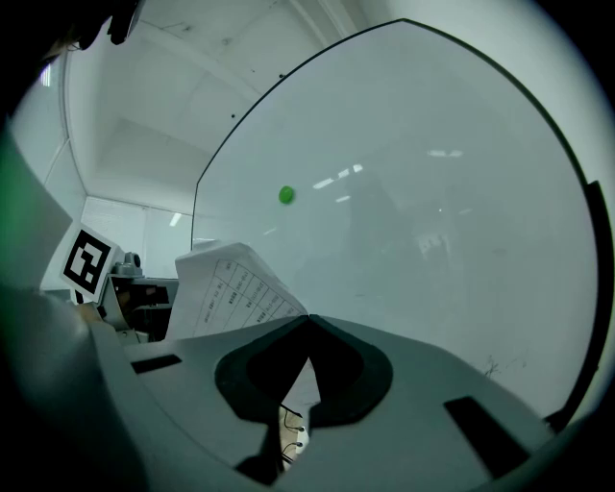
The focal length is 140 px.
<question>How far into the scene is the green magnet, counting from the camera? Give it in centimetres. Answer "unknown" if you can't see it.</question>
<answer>Roughly 23.4 centimetres.</answer>
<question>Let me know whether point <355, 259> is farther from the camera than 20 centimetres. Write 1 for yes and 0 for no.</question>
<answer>0</answer>
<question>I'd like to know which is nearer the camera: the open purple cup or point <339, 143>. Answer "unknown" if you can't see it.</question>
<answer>unknown</answer>
